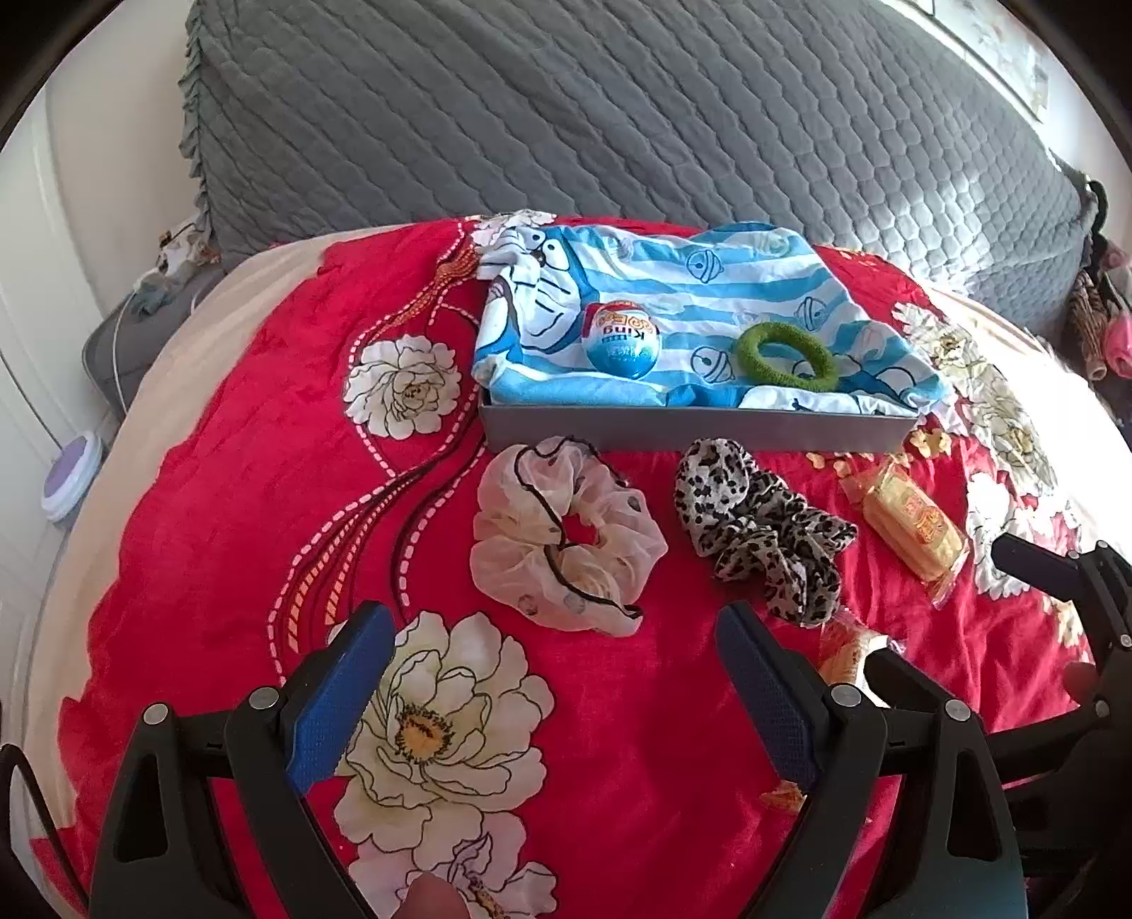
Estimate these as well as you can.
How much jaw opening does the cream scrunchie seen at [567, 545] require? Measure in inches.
Around 3.2 in.
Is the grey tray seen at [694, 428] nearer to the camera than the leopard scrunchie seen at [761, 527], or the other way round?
The leopard scrunchie.
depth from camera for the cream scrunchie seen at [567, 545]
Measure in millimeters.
Around 187 mm.
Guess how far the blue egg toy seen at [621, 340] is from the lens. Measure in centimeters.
Around 25.4 cm.
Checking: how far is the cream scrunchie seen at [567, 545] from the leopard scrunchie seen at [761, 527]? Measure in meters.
Around 0.096 m.
